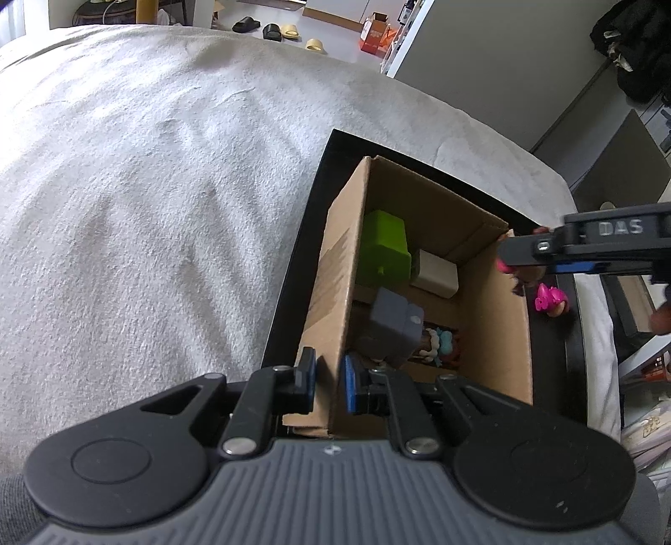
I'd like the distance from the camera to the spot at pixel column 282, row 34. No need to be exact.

The depth is 59 in.

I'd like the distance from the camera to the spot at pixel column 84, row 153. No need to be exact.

The depth is 11 in.

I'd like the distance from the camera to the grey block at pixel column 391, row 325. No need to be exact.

The depth is 8 in.

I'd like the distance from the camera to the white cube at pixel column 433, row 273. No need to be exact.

The depth is 11 in.

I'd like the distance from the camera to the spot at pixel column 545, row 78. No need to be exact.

The depth is 41 in.

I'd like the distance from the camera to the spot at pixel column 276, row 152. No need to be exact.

The depth is 14 in.

